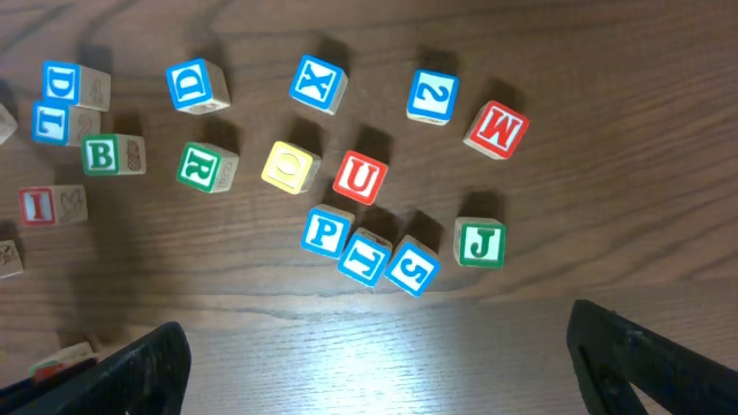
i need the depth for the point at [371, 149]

The point at [371, 149] sits 28.8 centimeters from the camera.

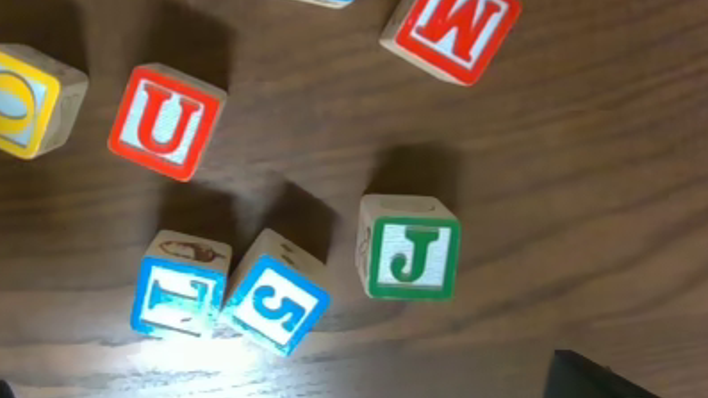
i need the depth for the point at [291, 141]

The point at [291, 141] sits 22.0 centimeters from the camera.

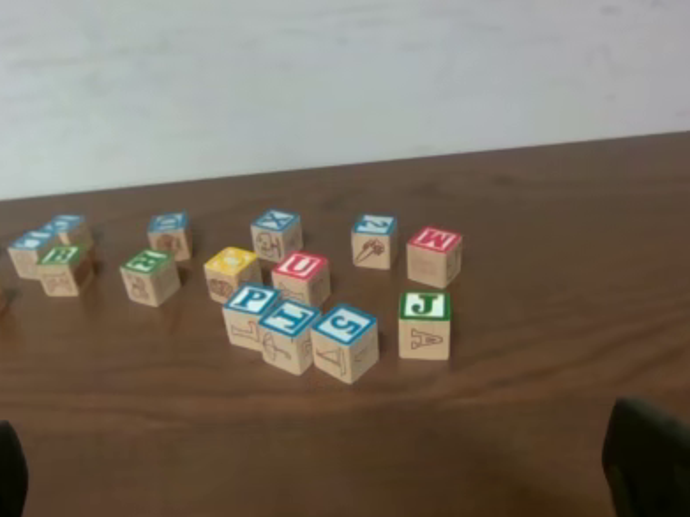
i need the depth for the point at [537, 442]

The point at [537, 442] sits 30.0 centimeters from the camera.

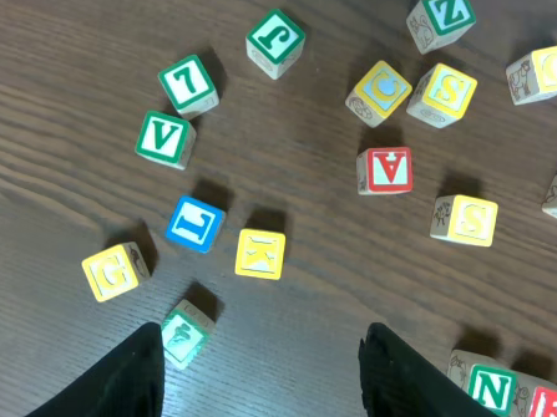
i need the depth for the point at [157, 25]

The point at [157, 25] sits 29.7 centimeters from the camera.

